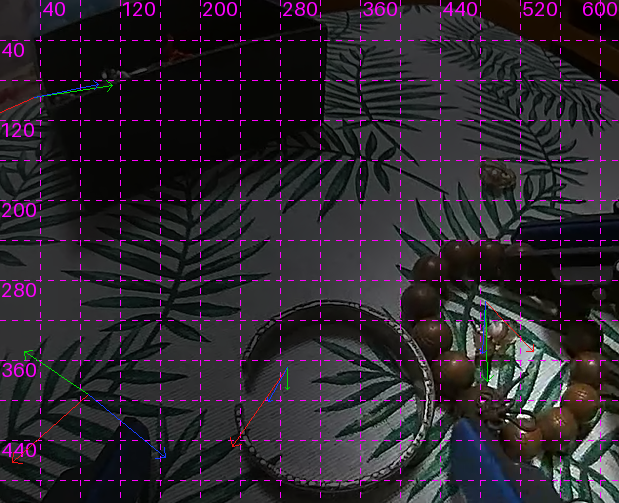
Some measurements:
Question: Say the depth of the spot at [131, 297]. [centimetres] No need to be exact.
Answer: About 16 cm

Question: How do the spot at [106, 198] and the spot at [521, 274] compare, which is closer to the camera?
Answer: The spot at [521, 274]

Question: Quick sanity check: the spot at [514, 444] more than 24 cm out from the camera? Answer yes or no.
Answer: No

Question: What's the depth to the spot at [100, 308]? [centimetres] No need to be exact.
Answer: About 15 cm

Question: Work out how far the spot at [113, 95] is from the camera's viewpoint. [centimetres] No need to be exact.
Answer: About 16 cm

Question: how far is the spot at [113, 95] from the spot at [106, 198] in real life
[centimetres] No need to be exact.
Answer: About 5 cm

